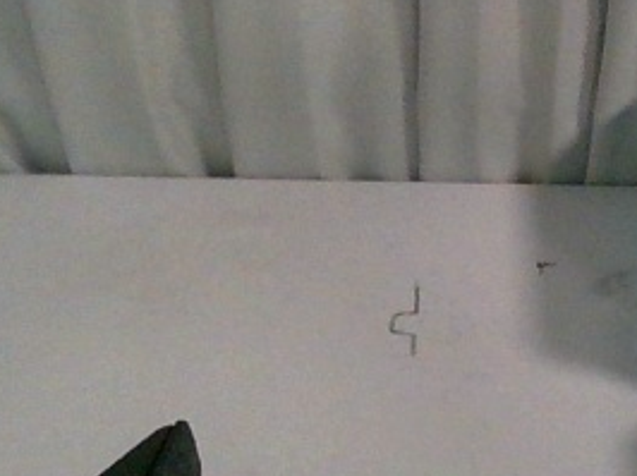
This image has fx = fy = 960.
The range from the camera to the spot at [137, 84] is 665 mm.
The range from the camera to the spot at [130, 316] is 581 mm.
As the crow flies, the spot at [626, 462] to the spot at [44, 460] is 280 mm.
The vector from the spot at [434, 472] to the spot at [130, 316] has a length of 217 mm.
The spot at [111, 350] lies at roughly 555 mm from the camera.
